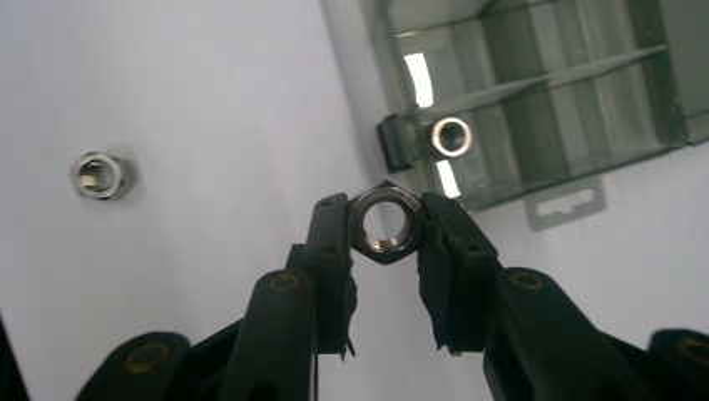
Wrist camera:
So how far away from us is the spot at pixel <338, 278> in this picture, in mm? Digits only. 73
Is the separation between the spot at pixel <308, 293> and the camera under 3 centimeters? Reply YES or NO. NO.
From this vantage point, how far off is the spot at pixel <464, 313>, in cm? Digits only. 7.6
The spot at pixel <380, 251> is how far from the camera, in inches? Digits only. 3.9
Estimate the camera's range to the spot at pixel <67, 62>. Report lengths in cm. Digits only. 17.2
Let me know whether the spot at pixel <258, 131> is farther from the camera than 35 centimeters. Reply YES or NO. NO.
